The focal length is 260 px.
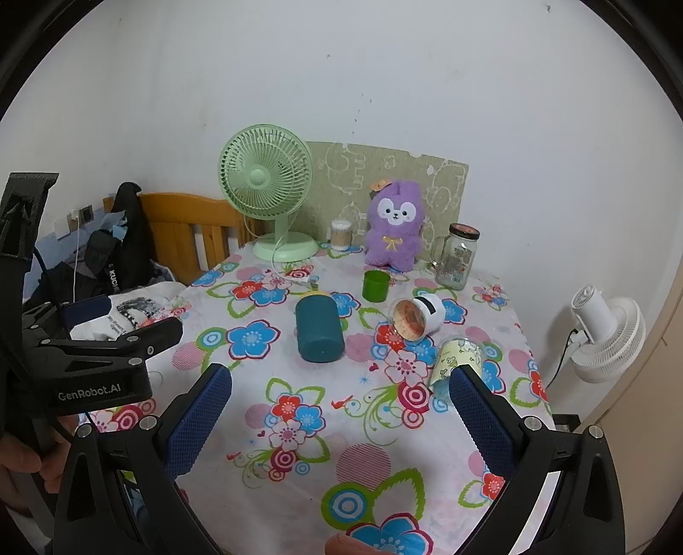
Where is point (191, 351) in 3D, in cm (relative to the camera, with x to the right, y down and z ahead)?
(-23.3, 9.4, 35.8)

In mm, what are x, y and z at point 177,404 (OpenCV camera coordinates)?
(-58, 40, 74)

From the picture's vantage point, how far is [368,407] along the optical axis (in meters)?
0.307

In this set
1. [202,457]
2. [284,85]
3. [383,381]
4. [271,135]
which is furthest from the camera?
[284,85]

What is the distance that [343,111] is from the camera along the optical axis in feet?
1.859

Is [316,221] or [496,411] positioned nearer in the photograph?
[496,411]

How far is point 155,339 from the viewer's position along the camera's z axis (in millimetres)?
125

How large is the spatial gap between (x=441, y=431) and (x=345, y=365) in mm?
164

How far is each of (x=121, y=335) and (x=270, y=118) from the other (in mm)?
726

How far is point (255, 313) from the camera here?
0.455m

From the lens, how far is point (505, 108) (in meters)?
0.446

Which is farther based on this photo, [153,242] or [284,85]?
[153,242]

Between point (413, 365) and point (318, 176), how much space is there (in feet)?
1.811

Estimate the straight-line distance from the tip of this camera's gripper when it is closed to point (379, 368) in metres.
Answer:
0.255

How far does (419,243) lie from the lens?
618mm

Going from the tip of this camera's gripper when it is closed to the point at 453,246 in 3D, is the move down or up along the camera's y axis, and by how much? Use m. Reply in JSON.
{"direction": "up", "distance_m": 0.137}

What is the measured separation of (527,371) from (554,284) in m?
0.465

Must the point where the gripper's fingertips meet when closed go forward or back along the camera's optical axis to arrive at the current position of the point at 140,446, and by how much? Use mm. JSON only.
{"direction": "back", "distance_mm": 79}

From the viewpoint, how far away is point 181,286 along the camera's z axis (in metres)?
0.747

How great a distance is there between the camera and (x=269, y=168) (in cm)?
48.0

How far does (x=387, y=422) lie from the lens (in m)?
0.290

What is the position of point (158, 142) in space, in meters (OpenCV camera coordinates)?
(-0.697, -0.571, 0.709)

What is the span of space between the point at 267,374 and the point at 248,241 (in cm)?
54.8

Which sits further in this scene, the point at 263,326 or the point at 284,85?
the point at 284,85

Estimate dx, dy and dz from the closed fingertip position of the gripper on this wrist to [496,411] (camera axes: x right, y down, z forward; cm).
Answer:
(5.3, 0.5, -5.8)

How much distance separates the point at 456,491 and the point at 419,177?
0.658m

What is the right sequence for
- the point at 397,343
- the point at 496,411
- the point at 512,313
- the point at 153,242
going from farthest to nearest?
the point at 153,242 → the point at 512,313 → the point at 397,343 → the point at 496,411
